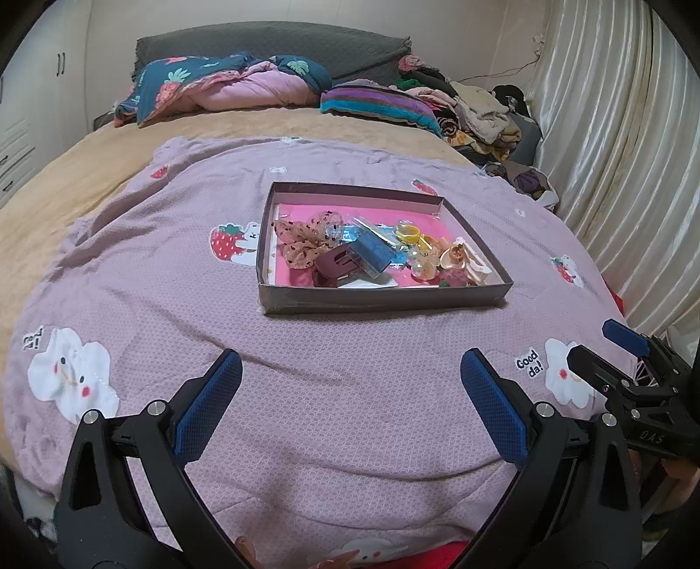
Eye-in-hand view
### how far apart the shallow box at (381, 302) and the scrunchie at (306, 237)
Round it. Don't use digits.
twelve centimetres

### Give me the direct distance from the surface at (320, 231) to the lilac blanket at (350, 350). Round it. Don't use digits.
fifteen centimetres

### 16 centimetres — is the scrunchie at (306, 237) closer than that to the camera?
no

